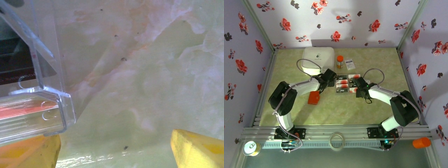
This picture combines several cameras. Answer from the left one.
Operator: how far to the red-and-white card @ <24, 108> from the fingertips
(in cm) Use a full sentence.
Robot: The gap between the jaw tips and the red-and-white card @ <24, 108> is about 6.7 centimeters.
